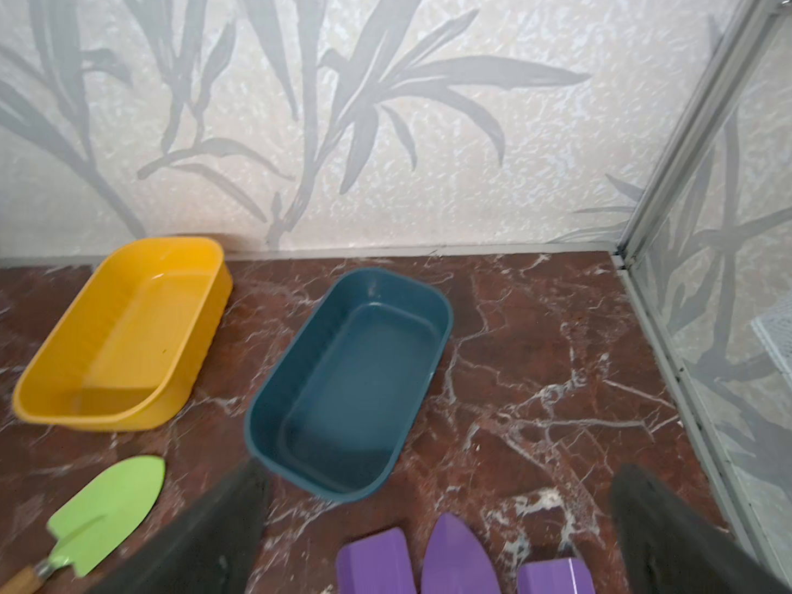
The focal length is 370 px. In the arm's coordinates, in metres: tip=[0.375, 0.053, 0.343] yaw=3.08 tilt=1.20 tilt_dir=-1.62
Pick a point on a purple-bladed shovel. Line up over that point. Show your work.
Purple-bladed shovel: at (372, 563)
Spot straight below the gripper: (445, 584)
Offset right in the image ≈ -0.069 m
Offset up in the image ≈ 0.014 m
Image right, in the arm's axes = (cos(yaw), sin(yaw)) = (cos(3.08), sin(3.08)) = (-0.998, 0.062)
Image up, in the arm's axes = (-sin(yaw), cos(yaw)) = (-0.062, -0.998)
Move = offset right × image right + offset up × image up = -0.069 × (-0.998, 0.062) + 0.014 × (-0.062, -0.998) = (0.068, -0.018) m
New position = tip + move = (0.375, 0.053) + (0.068, -0.018) = (0.443, 0.035) m
Length of the move = √(0.068² + (-0.018)²) = 0.070 m
Lined up before the move (within 0.02 m)? 0.070 ≥ 0.02, so no
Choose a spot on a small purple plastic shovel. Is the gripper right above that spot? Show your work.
Small purple plastic shovel: at (456, 570)
Spot straight below the gripper: (445, 584)
Offset right in the image ≈ 0.010 m
Offset up in the image ≈ 0.009 m
Image right, in the arm's axes = (cos(yaw), sin(yaw)) = (cos(3.08), sin(3.08)) = (-0.998, 0.062)
Image up, in the arm's axes = (-sin(yaw), cos(yaw)) = (-0.062, -0.998)
Move = offset right × image right + offset up × image up = 0.010 × (-0.998, 0.062) + 0.009 × (-0.062, -0.998) = (-0.011, -0.008) m
New position = tip + move = (0.375, 0.053) + (-0.011, -0.008) = (0.364, 0.045) m
Length of the move = √((-0.011)² + (-0.008)²) = 0.014 m
Lined up (within 0.02 m)? 0.014 < 0.02, so yes
